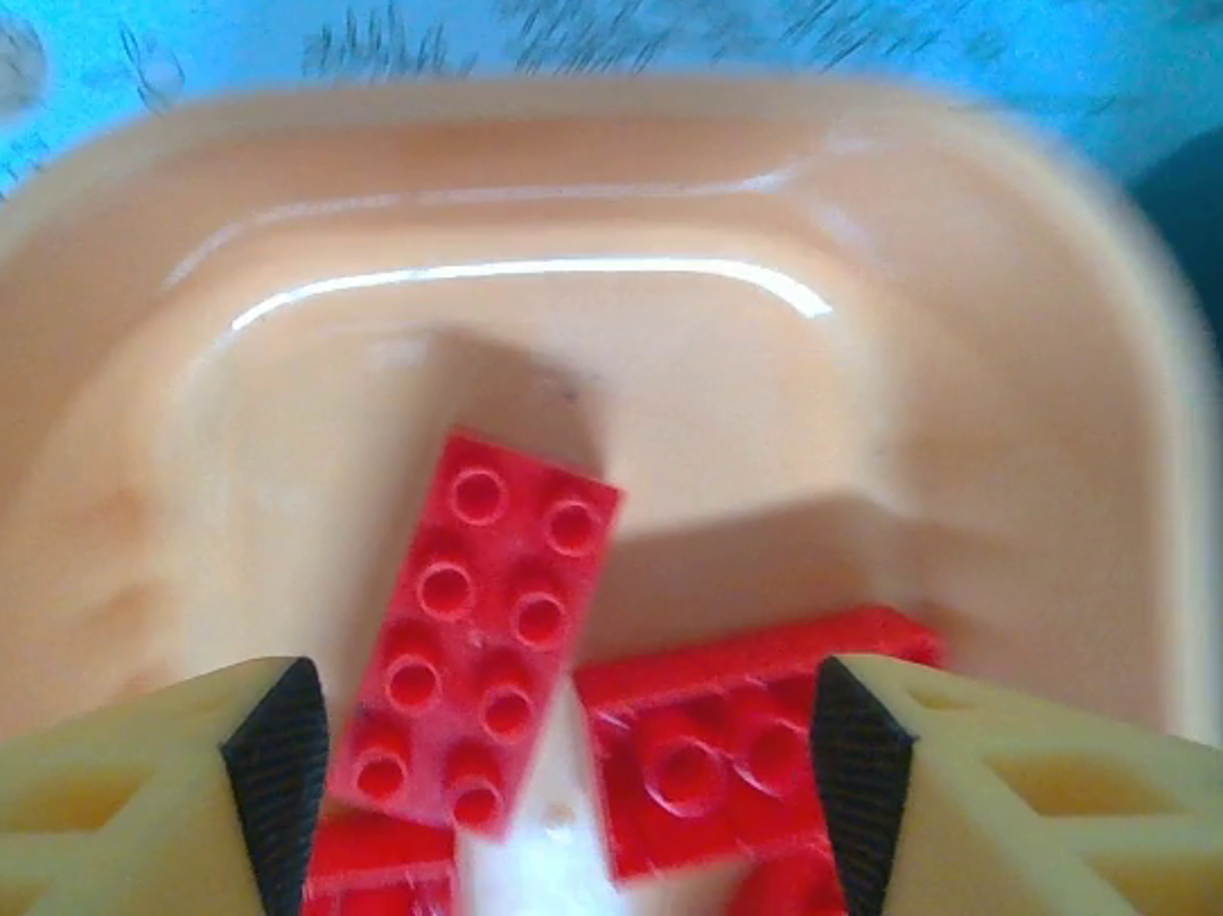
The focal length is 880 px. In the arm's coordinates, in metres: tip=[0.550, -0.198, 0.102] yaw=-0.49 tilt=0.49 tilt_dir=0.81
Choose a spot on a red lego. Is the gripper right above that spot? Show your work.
Red lego: pixel (506, 556)
Going straight down, the gripper lands at: (522, 590)
Gap right in the image: about -0.003 m
Gap up in the image: about 0.005 m
Image right, in the arm's axes = (cos(yaw), sin(yaw)) = (cos(-0.49), sin(-0.49)) = (0.882, -0.471)
Image up, in the arm's axes = (-sin(yaw), cos(yaw)) = (0.471, 0.882)
Move = gap right * image right + gap up * image up = -0.003 * (0.882, -0.471) + 0.005 * (0.471, 0.882) = (0.000, 0.006) m
Goal = tip + move = (0.550, -0.198) + (0.000, 0.006) = (0.550, -0.192) m
Length of the move = sqrt(0.000^2 + 0.006^2) = 0.006 m
Lined up (within 0.02 m)? 0.006 < 0.02, so yes
